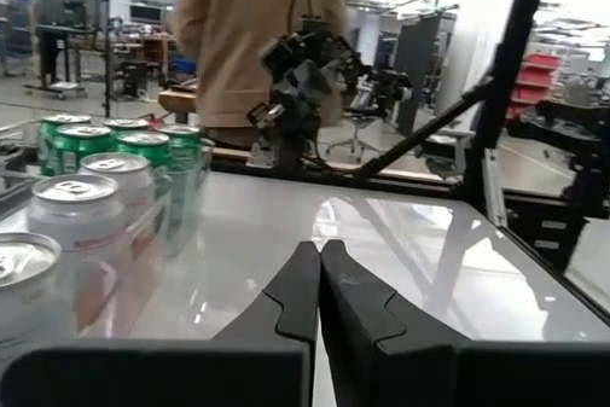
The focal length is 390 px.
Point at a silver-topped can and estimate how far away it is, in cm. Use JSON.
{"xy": [126, 167], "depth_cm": 34.4}
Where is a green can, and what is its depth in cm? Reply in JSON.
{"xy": [82, 140], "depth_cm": 42.0}
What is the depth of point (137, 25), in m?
4.389
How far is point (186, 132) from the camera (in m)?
0.493
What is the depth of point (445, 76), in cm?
392.9
